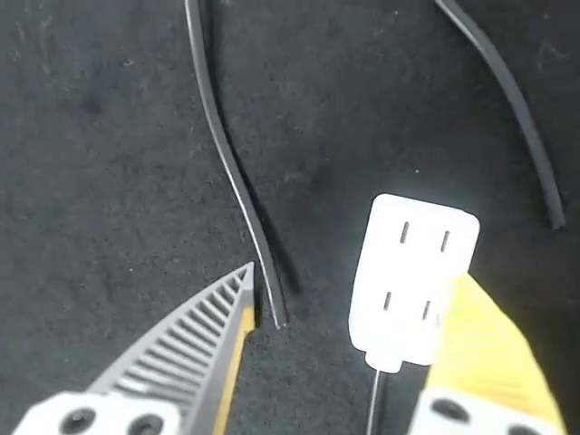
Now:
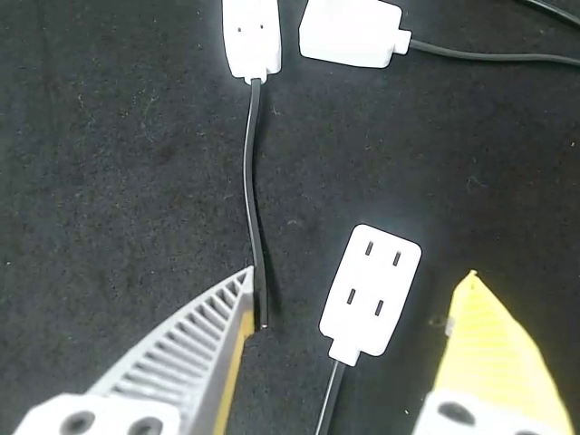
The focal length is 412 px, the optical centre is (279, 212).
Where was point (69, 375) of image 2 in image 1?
hidden
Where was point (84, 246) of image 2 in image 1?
[39, 253]
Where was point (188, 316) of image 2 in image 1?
on the gripper
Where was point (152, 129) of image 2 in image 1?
[62, 71]
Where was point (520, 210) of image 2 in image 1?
out of view
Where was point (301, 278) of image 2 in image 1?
[317, 244]
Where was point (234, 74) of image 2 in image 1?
out of view
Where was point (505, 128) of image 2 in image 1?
out of view
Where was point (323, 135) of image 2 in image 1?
[308, 25]
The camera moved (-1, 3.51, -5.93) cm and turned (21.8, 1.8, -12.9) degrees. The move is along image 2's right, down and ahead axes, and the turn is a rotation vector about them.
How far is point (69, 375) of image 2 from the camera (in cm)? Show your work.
Same point in image 1: hidden, so can't triangulate
Estimated depth ~ 18.6 cm
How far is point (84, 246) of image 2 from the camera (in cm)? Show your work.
Same point in image 1: (39, 253)
Lens distortion: small
With the camera's turn undone = (39, 253) rotated by (-21.8, -1.8, 12.9) degrees = (-24, 361)
Parallax in y = 361 - 246 = 115 px
Pixels from centre = 361 - 212 = 149 px
Depth = (focal length * move down - pixels from centre * move ahead) / parallax = (412 * 3.51 - 149 * (-5.93)) / 115 = (1446.12 - (-883.57)) / 115 = 2329.69 / 115 = 20.3 cm
